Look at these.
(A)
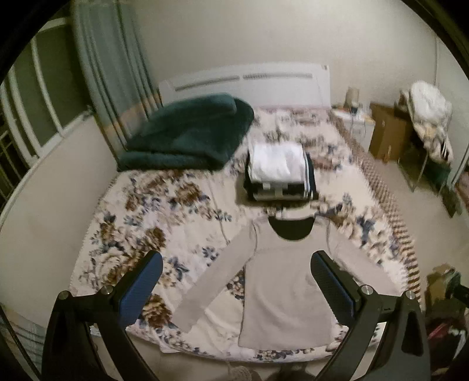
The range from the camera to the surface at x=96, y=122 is 106.7 centimetres.
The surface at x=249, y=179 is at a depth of 73.0 centimetres.
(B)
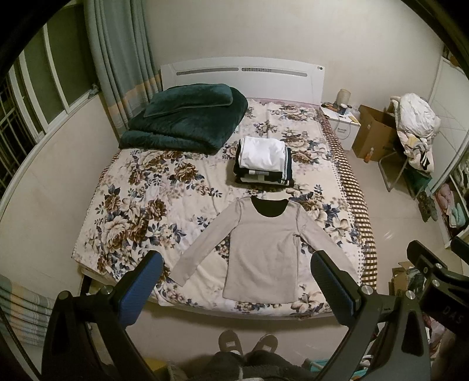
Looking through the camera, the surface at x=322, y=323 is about 86.4 centimetres away.
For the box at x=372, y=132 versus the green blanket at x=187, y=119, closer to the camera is the green blanket.
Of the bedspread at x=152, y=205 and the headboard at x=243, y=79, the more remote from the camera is the headboard.
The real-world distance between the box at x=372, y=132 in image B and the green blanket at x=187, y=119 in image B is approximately 197.9 centimetres.
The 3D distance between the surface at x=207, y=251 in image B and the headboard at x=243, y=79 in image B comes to 180.2 centimetres.
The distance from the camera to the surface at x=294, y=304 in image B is 60.7 centimetres.
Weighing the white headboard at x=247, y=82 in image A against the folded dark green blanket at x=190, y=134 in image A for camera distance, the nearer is the folded dark green blanket.
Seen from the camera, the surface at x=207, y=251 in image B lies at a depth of 74.8 centimetres.
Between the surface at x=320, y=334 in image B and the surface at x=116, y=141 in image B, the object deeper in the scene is the surface at x=116, y=141 in image B.
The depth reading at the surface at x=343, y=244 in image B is 72.5 centimetres.
